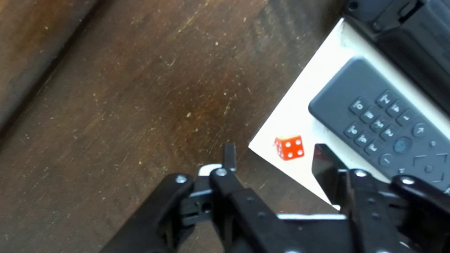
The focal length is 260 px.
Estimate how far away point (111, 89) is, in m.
0.179
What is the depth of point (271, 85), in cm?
18.8
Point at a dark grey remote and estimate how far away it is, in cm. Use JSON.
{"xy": [360, 106], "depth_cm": 16.1}
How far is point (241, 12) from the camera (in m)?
0.180
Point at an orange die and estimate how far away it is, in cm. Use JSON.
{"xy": [289, 144], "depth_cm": 17.3}
